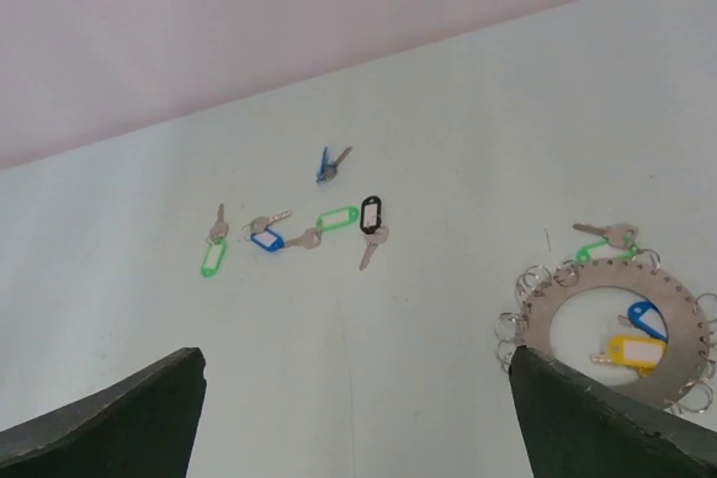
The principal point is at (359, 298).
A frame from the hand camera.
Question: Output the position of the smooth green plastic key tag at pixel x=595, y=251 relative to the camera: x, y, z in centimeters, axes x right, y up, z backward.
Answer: (20.6, 4.0, -46.0)

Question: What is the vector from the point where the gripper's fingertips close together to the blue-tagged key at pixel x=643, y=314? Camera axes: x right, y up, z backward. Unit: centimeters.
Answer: (22.8, 0.4, -27.2)

